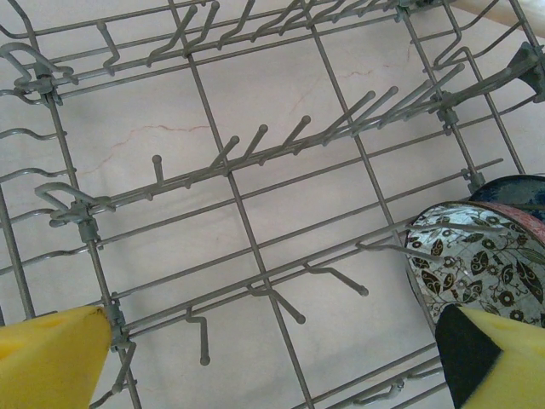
Along the viewing direction, how far away is the dish rack at (x=229, y=168)? (in mm)
254 mm
Between the floral-patterned bowl at (x=477, y=256) and the dish rack at (x=229, y=168), what's the distance? (in mm)
205 mm
I want the one farther from the camera, pixel (x=427, y=194) or the floral-patterned bowl at (x=477, y=256).
pixel (x=427, y=194)
Tell me how far into the scene pixel (x=518, y=85) sits, measured from the camera. (in mm)
346 mm
